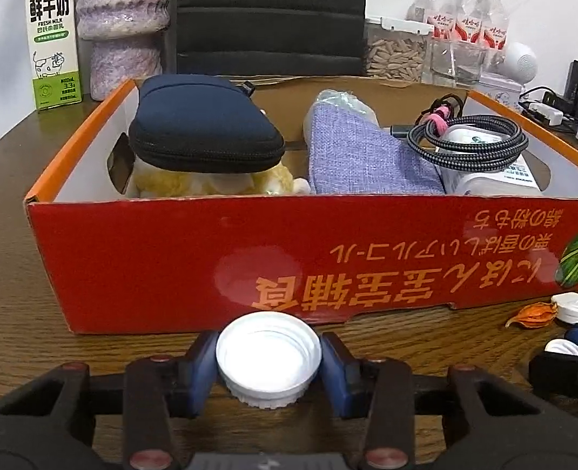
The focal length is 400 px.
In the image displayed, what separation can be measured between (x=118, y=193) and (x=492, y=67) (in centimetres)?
69.4

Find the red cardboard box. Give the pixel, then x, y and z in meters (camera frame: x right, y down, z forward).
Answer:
(327, 259), at (0.016, 0.010, 0.163)

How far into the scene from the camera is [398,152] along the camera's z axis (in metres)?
0.297

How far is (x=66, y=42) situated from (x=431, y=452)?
623 millimetres

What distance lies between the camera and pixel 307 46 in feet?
1.714

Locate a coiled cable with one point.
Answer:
[468, 140]

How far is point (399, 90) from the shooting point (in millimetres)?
364

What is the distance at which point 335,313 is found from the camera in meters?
0.186

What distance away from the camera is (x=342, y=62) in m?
0.538

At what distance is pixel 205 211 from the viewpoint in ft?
0.463

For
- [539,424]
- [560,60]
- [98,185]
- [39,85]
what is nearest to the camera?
[539,424]

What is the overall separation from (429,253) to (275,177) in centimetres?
9.7

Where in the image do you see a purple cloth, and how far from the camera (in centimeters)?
[359,156], 29.0 centimeters

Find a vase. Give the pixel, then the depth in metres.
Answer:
(122, 10), 0.441 metres

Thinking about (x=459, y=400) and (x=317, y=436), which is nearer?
(x=459, y=400)

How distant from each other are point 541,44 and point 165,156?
862mm

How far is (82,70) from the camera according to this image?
532 millimetres

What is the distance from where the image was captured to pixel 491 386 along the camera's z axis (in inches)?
3.36

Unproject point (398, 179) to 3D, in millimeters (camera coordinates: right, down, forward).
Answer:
(79, -40, 282)

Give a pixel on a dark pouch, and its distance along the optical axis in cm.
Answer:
(203,131), 17.1 cm

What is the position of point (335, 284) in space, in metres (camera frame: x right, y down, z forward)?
(0.020, 0.021, 0.173)

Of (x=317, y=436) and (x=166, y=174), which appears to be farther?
(x=166, y=174)

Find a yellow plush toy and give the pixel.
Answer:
(214,181)
